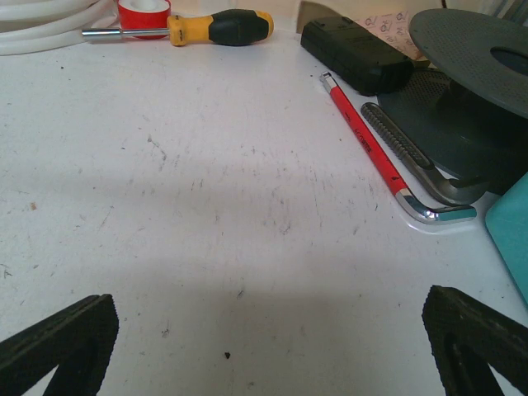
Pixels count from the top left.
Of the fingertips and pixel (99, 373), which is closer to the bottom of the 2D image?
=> pixel (99, 373)
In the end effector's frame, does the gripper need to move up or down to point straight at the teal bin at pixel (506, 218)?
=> down
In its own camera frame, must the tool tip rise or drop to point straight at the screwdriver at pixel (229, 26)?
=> up
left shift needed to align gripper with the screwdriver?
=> yep
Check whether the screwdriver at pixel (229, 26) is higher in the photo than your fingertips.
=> yep
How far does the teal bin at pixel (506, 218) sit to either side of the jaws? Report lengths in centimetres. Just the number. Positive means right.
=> +16.0
